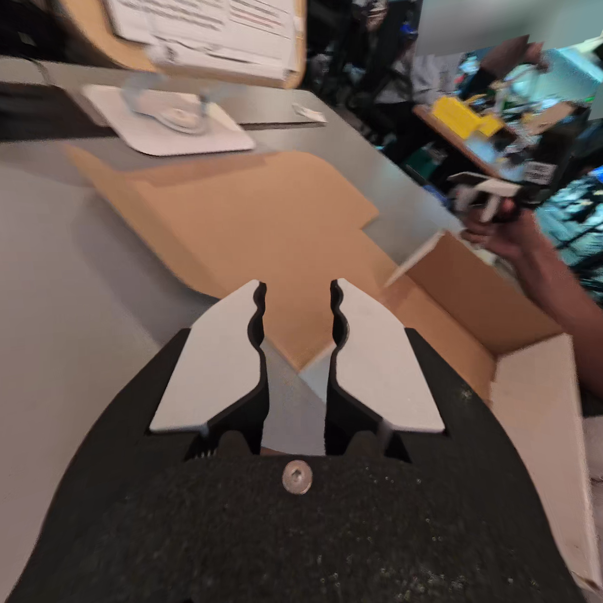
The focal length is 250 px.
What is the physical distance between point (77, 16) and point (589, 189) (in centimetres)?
575.9

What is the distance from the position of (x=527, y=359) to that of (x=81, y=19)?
653 millimetres

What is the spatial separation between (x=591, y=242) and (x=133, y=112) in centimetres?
539.5

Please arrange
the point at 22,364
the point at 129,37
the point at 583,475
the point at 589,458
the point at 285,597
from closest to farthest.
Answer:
the point at 285,597, the point at 22,364, the point at 583,475, the point at 129,37, the point at 589,458

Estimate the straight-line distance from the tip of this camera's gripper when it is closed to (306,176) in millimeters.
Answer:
444

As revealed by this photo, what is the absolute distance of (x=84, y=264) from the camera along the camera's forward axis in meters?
0.251

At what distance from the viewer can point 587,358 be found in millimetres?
437

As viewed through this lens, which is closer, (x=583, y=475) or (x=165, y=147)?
(x=583, y=475)

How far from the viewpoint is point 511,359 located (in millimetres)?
411

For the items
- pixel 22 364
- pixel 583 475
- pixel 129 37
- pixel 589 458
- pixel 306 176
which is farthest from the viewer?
pixel 306 176

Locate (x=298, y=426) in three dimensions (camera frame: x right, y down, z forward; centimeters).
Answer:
(-0.3, 12.4, 25.1)

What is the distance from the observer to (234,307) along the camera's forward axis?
0.103m

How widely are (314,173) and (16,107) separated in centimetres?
44.1

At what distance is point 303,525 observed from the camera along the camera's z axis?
0.043m

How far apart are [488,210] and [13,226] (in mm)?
594

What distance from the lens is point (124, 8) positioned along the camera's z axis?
240mm

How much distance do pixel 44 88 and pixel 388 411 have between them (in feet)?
1.890

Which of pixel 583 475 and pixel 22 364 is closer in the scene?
pixel 22 364

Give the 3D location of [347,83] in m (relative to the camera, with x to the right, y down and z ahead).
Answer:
(0.555, -2.613, 3.031)

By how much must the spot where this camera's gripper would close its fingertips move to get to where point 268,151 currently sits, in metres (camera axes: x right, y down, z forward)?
(-0.066, -0.296, 0.371)

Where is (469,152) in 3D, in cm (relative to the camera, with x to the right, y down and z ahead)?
(98.9, -87.8, 149.3)

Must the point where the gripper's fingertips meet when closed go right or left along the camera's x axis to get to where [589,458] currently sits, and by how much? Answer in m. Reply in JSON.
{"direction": "right", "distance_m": 0.355}

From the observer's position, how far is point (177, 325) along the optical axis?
0.256 m

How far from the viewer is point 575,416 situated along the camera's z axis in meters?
0.266

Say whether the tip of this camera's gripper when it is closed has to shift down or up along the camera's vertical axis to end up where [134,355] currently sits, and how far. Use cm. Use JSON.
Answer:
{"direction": "down", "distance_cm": 5.8}

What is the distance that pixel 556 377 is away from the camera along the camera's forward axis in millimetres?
320

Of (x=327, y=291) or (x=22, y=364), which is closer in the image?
(x=22, y=364)
